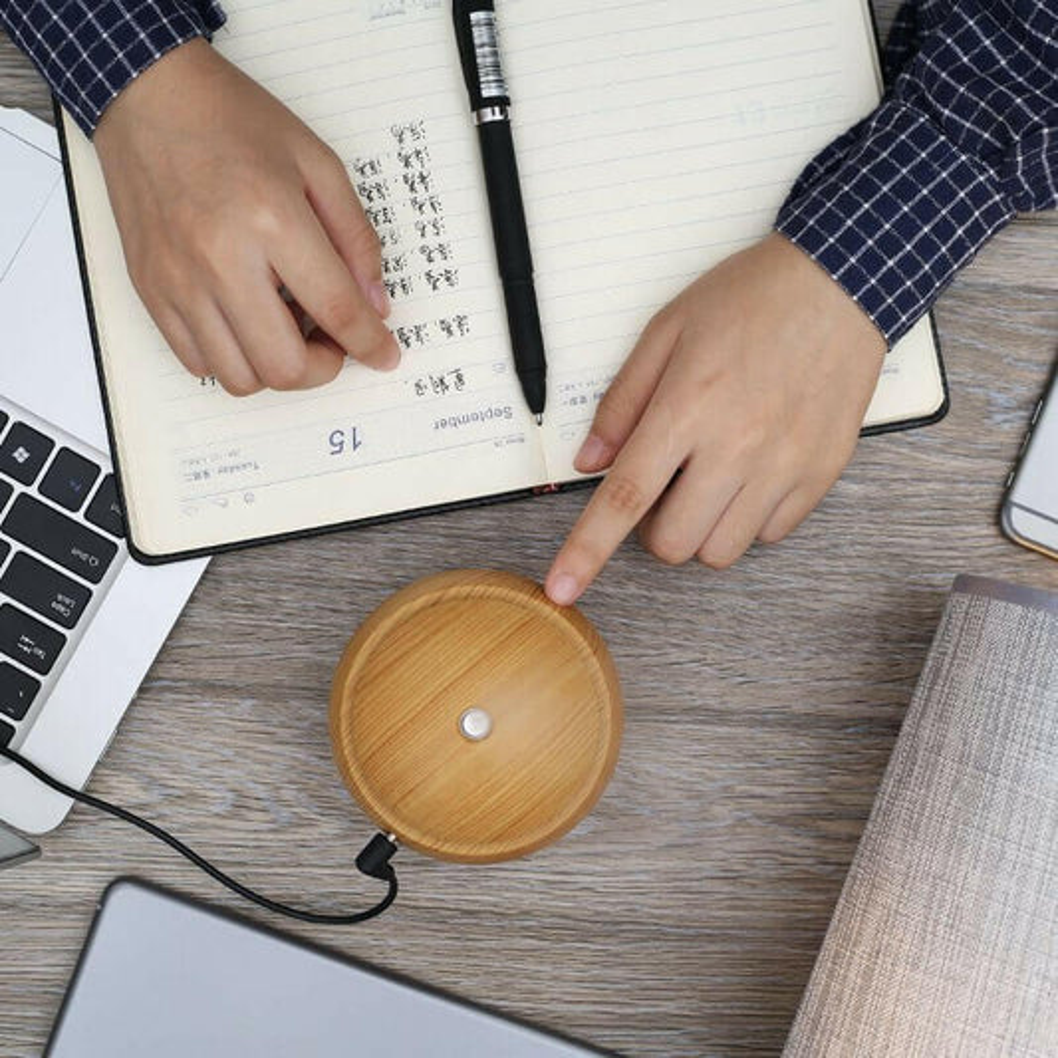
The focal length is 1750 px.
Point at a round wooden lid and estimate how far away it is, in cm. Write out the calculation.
Position in the image: (475, 717)
Edge pixels: (360, 630), (592, 804)
Size in the image = √((592 - 360)² + (804 - 630)²) = 290 px
Physical size ≈ 9.2 cm
Depth = focal length · physical size / size in the image = 1750 · 9.2 / 290 = 55.5 cm
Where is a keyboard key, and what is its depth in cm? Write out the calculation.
Position in the image: (68, 479)
Edge pixels: (58, 503), (80, 457)
Size in the image = √((80 - 58)² + (503 - 457)²) = 51 px
Physical size ≈ 1.8 cm
Depth = focal length · physical size / size in the image = 1750 · 1.8 / 51 = 61.8 cm
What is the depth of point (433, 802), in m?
0.55
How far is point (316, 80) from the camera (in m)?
0.61
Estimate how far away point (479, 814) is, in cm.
55.5
